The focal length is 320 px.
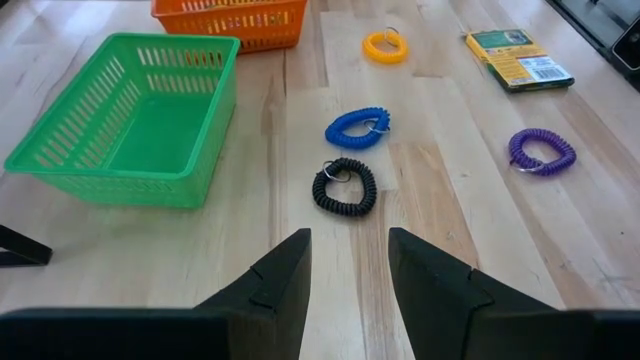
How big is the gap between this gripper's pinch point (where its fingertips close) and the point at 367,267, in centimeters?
11.6

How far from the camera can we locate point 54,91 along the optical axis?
316 mm

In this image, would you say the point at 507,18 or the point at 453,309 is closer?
the point at 453,309

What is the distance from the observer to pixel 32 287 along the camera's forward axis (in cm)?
20.5

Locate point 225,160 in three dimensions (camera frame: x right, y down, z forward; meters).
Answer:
(-0.081, -0.019, 0.269)

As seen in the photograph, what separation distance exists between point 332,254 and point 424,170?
107 mm

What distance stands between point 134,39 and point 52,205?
0.492 ft

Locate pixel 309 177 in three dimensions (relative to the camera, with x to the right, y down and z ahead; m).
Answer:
(-0.011, -0.004, 0.260)

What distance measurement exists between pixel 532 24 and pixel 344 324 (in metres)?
0.442

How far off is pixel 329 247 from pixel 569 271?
6.46 inches

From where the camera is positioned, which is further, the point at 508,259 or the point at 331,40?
the point at 331,40

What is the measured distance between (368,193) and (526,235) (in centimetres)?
11.8

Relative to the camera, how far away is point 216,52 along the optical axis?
0.278 m

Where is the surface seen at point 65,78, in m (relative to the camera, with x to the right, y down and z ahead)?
(-0.264, -0.107, 0.328)

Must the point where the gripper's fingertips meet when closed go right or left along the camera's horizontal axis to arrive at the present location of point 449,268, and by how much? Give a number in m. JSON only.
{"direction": "right", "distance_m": 0.020}

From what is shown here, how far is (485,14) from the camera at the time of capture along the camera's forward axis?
42.4 centimetres

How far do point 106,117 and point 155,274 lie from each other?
0.461 ft

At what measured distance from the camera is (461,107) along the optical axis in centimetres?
31.4

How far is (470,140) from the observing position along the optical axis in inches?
11.33

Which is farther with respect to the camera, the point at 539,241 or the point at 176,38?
the point at 176,38

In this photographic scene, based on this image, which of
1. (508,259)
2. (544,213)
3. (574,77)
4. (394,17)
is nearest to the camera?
(508,259)

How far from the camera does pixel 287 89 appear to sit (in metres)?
0.325

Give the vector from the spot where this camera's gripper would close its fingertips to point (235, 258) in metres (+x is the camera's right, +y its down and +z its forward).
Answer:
(-0.069, 0.032, 0.109)

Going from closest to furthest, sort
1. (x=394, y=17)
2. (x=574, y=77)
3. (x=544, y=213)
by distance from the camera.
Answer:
(x=544, y=213) → (x=574, y=77) → (x=394, y=17)

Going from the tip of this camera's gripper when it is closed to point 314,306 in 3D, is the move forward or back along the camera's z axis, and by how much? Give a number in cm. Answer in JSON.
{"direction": "forward", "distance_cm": 9.2}

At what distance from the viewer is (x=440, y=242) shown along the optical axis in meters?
0.229

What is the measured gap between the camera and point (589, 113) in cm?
31.2
